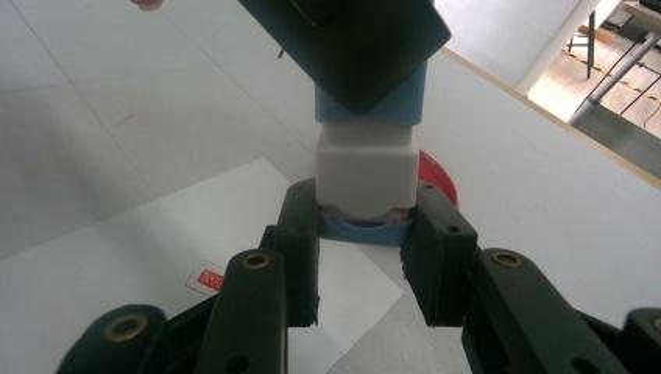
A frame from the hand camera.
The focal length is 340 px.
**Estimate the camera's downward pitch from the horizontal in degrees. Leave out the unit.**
43

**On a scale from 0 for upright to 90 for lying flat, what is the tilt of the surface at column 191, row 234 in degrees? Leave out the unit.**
90

